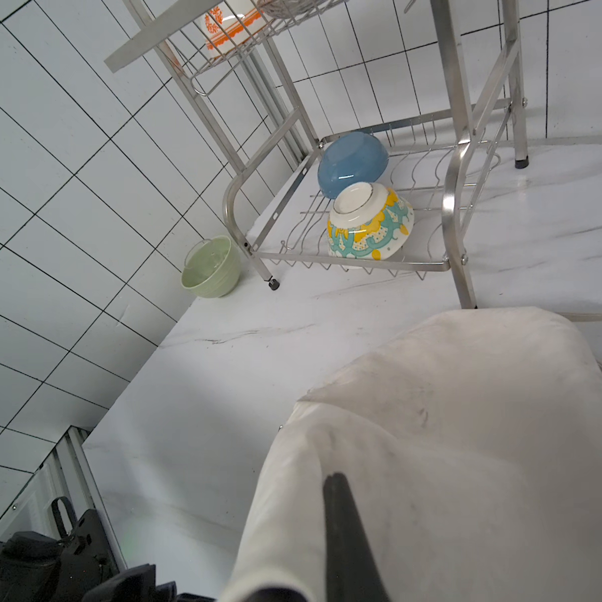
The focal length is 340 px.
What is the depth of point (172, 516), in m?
0.412
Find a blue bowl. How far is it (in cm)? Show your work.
Pixel: (354, 161)
Endpoints: (317, 176), (384, 147)
Apparent size = √((384 − 317)² + (176 − 147)²) = 73 px
Physical size ≈ 10.5 cm
Depth = focal length × physical size / apparent size = 340 × 10.5 / 73 = 48.9 cm
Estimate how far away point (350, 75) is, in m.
0.590
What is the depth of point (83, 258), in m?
0.575
